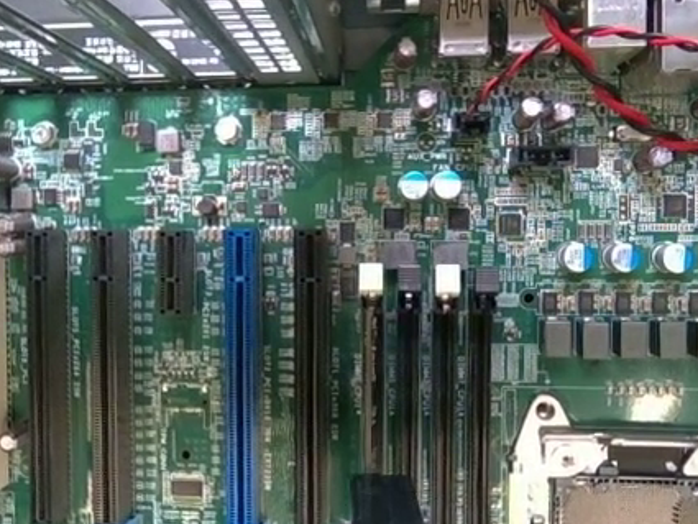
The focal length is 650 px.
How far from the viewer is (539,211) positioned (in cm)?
18.9

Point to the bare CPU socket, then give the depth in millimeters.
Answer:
[644,505], 188 millimeters

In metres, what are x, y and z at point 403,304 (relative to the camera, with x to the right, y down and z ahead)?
(0.015, 0.012, 0.183)

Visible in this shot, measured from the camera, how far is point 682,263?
0.178 m

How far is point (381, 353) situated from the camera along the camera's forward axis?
0.628ft

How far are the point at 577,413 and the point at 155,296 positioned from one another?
0.428 feet

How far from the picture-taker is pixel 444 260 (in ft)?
0.603

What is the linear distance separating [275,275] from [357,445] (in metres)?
0.057

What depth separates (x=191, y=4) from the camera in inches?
4.92

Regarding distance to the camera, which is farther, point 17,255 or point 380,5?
point 17,255

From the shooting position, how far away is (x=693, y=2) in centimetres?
15.4

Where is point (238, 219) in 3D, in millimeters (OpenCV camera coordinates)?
(-33, -13, 195)

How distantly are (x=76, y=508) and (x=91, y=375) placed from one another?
1.72 inches

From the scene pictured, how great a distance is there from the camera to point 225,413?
18.8 cm

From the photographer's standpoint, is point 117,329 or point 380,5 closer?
point 380,5

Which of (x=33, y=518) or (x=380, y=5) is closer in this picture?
(x=380, y=5)

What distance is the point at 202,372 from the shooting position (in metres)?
0.198

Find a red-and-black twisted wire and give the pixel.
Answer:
(628, 48)

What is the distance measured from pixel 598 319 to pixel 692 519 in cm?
6.3
